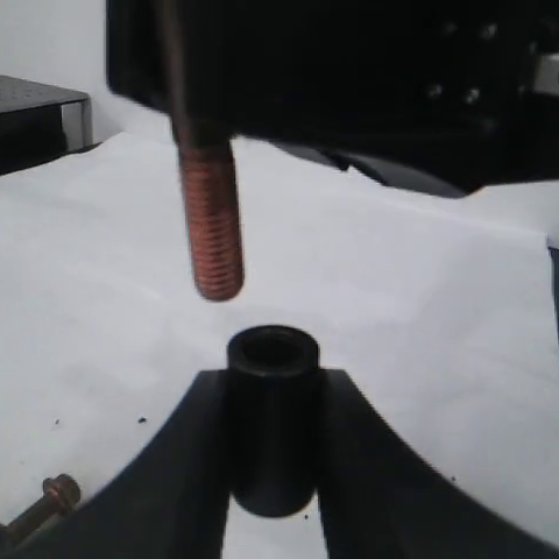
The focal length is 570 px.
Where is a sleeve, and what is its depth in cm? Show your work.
Pixel: (274, 450)
Edge pixels: (268, 517), (277, 325)
Size in the image = sqrt((277 - 268)^2 + (517 - 325)^2) = 192 px
True size: about 3.6 cm
Distance from the camera = focal length * true size / size in the image = 570 * 3.6 / 192 = 10.7 cm
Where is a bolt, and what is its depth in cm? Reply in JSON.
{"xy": [209, 221], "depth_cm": 9.3}
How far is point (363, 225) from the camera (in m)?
0.652
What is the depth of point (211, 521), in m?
0.089
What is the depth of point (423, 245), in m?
0.618
